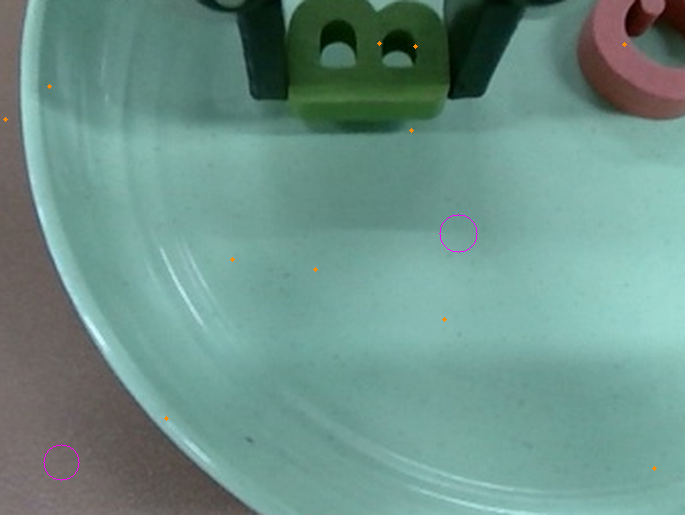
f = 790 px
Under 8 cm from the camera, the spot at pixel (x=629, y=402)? Nope
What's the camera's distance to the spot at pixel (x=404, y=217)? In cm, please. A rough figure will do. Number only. 16
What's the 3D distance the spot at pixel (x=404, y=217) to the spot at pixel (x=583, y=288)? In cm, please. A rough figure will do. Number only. 4
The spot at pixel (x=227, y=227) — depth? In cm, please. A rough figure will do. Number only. 15
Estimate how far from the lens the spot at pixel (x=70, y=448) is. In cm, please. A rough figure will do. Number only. 14
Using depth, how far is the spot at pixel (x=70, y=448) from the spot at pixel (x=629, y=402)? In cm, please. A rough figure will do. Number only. 11
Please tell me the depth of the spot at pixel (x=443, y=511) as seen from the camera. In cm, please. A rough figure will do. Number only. 14
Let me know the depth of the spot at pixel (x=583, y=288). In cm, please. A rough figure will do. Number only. 16
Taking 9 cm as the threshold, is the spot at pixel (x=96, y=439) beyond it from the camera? Yep
